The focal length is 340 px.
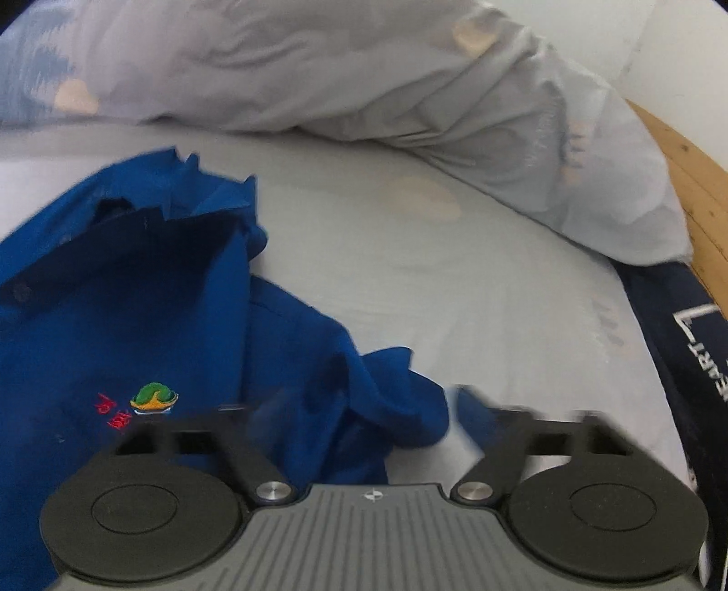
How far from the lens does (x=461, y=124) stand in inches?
17.40

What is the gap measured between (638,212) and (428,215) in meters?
0.455

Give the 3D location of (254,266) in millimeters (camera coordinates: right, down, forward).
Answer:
(-91, -31, 240)

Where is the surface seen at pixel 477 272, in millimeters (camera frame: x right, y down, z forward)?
(106, -37, 347)

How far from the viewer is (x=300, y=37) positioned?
1.001ft

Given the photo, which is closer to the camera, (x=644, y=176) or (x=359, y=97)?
(x=359, y=97)

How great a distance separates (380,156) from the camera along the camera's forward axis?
0.446m

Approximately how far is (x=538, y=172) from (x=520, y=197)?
0.054 metres

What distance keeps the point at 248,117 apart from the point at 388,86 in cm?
18.2

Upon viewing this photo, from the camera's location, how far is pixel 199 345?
17.0cm

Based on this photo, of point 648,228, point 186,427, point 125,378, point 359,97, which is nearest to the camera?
point 186,427

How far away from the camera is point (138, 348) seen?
148 mm

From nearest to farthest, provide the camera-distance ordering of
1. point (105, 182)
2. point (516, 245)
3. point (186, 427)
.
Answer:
1. point (186, 427)
2. point (105, 182)
3. point (516, 245)

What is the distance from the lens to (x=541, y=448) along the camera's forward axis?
80 mm

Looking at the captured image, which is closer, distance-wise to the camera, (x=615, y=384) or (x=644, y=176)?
(x=615, y=384)

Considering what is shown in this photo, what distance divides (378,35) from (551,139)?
31.7cm

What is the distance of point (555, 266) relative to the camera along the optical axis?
0.449 metres

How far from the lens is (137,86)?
0.263 meters

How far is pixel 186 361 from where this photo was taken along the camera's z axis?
0.163m

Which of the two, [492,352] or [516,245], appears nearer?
[492,352]

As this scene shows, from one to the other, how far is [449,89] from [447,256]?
26.6cm

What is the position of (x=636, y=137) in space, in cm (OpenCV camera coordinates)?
(53.4, -35.1, 47.4)

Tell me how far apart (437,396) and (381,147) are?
0.403 metres
